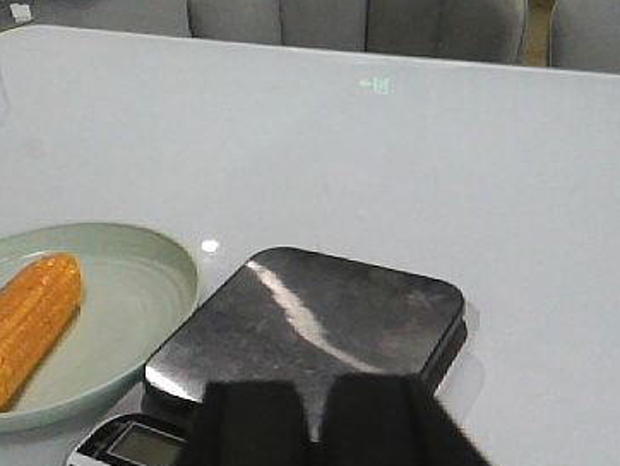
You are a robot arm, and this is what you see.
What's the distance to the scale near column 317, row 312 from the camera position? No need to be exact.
Close to 463 mm.
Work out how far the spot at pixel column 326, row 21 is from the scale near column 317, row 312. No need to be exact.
The distance is about 877 mm.
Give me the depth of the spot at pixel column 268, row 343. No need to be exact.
The spot at pixel column 268, row 343 sits about 443 mm away.
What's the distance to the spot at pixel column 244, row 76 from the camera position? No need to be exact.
I'd estimate 920 mm.
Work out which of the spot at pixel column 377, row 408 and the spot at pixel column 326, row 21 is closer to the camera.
The spot at pixel column 377, row 408 is closer.
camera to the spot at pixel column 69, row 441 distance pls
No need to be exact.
The depth is 447 mm.
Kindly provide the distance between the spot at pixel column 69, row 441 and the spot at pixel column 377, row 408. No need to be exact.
Around 387 mm, point to point.
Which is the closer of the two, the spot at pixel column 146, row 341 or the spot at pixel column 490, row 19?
That would be the spot at pixel column 146, row 341.
